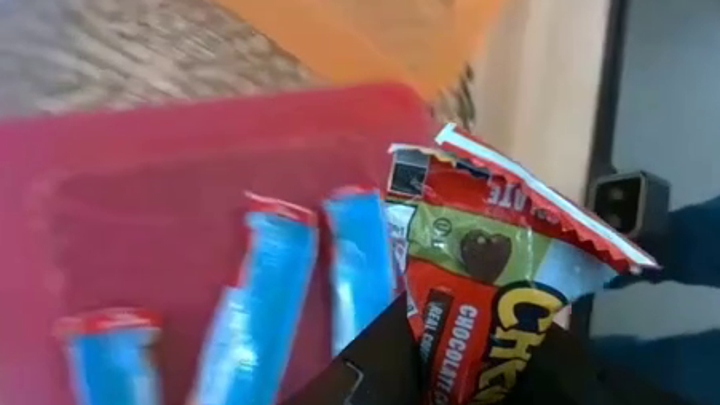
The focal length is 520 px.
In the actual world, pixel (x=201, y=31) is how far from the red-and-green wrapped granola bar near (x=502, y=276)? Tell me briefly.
Roughly 259 millimetres.

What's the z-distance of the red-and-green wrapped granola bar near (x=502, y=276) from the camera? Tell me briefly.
The depth is 73 millimetres.

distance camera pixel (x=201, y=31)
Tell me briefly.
Approximately 287 millimetres.

